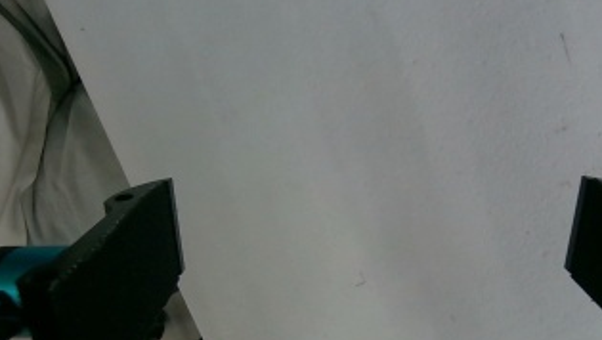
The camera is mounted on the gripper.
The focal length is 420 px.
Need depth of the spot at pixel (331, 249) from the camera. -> roughly 23 centimeters
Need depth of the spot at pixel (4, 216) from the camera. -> roughly 35 centimeters
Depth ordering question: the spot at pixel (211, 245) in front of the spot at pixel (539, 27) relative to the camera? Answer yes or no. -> no
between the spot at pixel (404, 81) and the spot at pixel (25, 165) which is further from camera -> the spot at pixel (25, 165)
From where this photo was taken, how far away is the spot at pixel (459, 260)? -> roughly 22 centimeters
